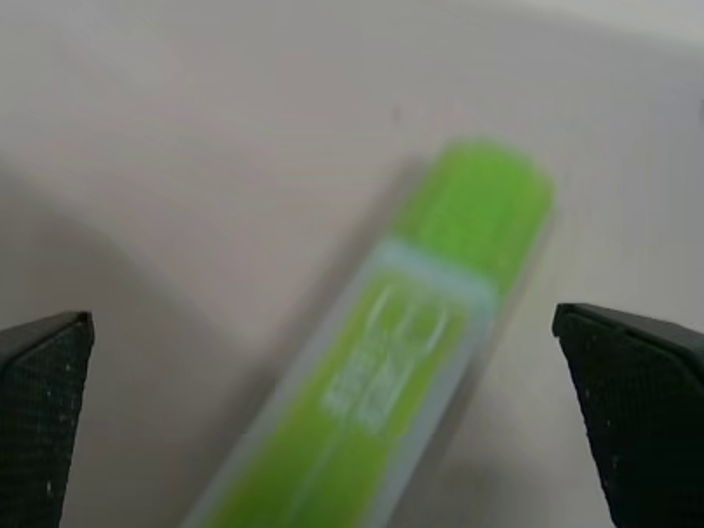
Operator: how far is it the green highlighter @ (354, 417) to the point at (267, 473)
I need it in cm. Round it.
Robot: 2
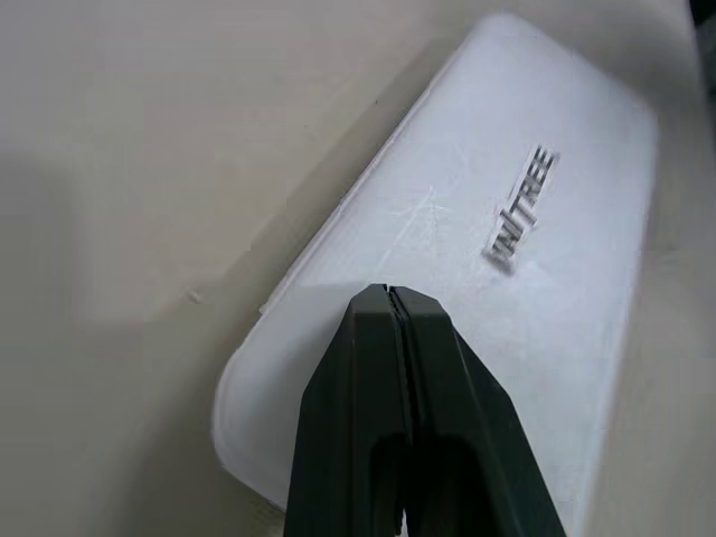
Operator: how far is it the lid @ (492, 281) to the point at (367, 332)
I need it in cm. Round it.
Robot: 5
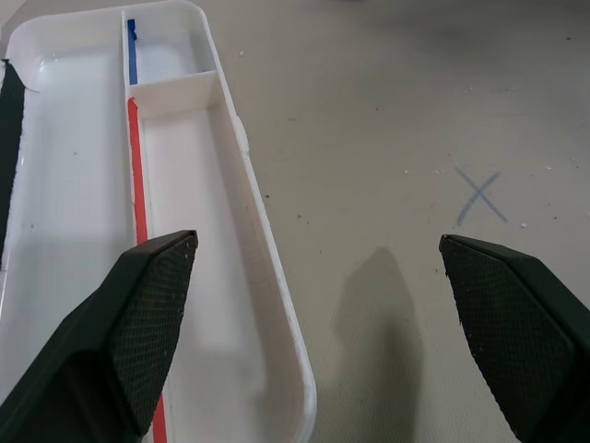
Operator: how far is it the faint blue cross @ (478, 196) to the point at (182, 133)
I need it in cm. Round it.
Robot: 12
